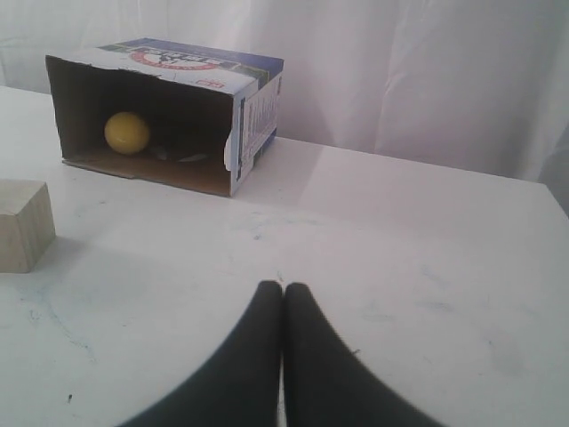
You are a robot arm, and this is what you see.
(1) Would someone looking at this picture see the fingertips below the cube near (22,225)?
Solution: Yes.
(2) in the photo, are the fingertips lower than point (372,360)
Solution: No.
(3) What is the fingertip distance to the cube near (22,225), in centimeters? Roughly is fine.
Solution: About 34 cm.
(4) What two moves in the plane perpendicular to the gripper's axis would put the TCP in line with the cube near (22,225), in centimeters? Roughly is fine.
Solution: 22 cm left, 8 cm down.
